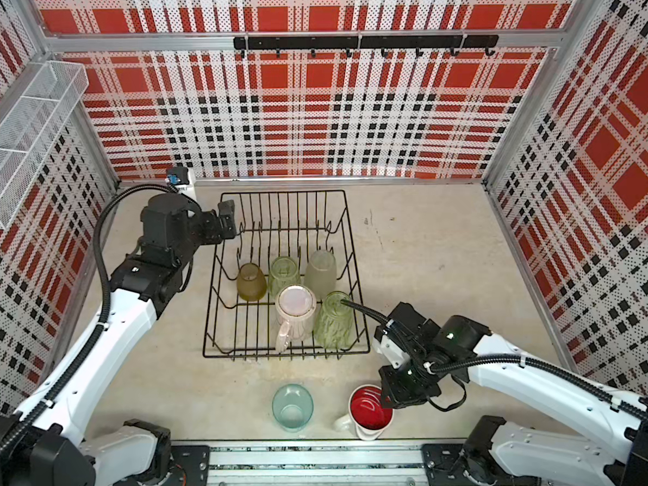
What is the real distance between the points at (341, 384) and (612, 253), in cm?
62.0
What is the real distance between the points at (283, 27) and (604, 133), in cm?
72.4
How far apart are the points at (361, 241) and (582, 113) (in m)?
0.58
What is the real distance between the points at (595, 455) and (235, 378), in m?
0.61
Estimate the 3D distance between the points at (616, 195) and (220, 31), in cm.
90.9
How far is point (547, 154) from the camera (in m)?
1.01
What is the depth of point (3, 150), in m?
0.74
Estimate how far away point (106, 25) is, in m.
0.90
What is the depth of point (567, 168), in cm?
94.3
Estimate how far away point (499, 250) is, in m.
1.07
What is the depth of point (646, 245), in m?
0.73
